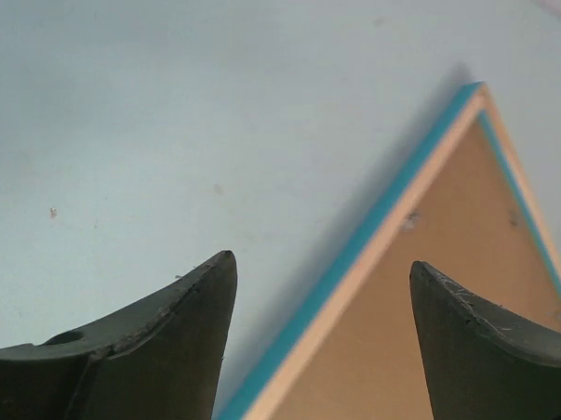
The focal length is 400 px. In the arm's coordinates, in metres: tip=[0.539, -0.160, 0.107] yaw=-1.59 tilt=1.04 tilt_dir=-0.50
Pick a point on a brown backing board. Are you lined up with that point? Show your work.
Brown backing board: pixel (355, 401)
Going straight down, the gripper lands at: (226, 256)
Error right in the image ≈ 0.097 m
Error up in the image ≈ -0.109 m
Image right, in the arm's axes = (cos(yaw), sin(yaw)) = (cos(-1.59), sin(-1.59)) = (-0.019, -1.000)
Image up, in the arm's axes = (-sin(yaw), cos(yaw)) = (1.000, -0.019)
Move = error right × image right + error up × image up = 0.097 × (-0.019, -1.000) + (-0.109) × (1.000, -0.019) = (-0.111, -0.095) m
Target = tip + move = (0.539, -0.160) + (-0.111, -0.095) = (0.428, -0.255) m
Distance to move = √((-0.111)² + (-0.095)²) = 0.146 m
Lined up (within 0.02 m)? 0.146 ≥ 0.02, so no
